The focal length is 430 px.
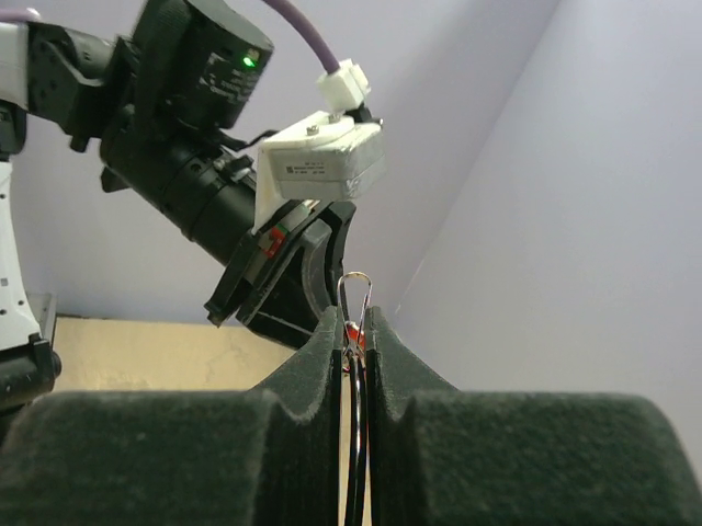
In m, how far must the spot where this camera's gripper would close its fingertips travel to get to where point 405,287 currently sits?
0.966

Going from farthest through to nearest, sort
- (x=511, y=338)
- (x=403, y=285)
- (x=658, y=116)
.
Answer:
(x=403, y=285) > (x=511, y=338) > (x=658, y=116)

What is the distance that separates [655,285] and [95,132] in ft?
2.447

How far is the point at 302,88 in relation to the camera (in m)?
0.701

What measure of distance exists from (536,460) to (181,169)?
24.8 centimetres

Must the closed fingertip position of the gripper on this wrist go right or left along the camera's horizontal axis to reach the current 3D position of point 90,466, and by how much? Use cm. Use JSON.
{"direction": "left", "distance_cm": 1.8}

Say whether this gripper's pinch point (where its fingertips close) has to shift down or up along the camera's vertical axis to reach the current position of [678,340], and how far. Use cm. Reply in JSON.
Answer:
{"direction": "down", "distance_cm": 8.9}

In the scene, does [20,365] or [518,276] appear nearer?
[20,365]

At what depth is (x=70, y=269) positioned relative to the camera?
71.6cm

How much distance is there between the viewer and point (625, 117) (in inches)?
28.64

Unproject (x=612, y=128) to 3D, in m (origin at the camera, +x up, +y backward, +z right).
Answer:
(0.245, -0.744, 0.444)

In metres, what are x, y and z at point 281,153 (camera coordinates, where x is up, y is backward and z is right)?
(0.051, -0.189, -0.034)

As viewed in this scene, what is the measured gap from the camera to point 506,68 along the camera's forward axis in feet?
2.907

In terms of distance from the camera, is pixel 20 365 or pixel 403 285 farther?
pixel 403 285

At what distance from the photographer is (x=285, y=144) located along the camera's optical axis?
0.186m

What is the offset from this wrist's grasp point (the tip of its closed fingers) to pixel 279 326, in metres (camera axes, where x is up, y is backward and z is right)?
(-0.022, -0.137, -0.051)

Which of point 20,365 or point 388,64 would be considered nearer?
point 20,365

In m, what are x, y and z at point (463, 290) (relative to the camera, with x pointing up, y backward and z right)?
(-0.050, -0.969, 0.236)

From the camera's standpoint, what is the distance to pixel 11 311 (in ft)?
1.383

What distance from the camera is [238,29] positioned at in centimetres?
21.4

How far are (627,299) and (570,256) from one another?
0.123 meters

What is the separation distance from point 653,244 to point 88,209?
2.941 feet

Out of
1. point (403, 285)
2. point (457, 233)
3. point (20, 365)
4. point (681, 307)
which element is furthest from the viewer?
point (403, 285)

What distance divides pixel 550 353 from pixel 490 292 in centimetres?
17.9

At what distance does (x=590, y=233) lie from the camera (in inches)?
29.66

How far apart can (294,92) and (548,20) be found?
1.874 feet

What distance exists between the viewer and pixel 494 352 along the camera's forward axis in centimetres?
88.0
